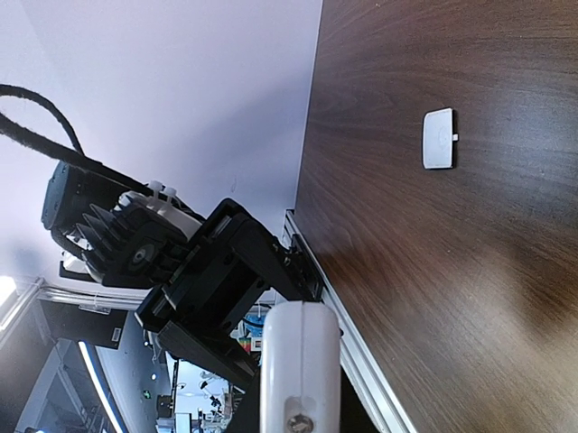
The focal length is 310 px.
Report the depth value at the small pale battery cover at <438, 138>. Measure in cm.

The camera is 22.8 centimeters from the small pale battery cover at <438, 138>.

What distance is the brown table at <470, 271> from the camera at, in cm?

Maybe 19.5 centimeters.

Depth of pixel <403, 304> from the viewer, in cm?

Estimated at 27.6 centimeters.

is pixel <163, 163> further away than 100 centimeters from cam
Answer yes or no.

no

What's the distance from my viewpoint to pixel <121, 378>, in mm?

3680 millimeters or so.

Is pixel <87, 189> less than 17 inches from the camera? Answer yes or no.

yes

